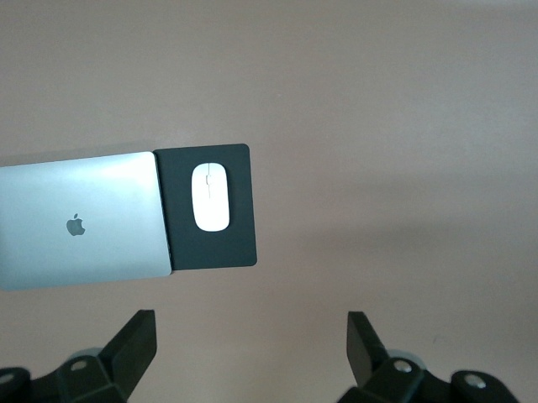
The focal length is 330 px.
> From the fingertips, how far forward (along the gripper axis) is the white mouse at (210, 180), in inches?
14.9in
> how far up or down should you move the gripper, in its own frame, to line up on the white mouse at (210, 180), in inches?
2.7in up
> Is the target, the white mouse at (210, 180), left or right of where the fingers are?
left
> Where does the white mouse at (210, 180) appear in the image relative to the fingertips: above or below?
above
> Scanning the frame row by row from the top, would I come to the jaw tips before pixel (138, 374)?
yes
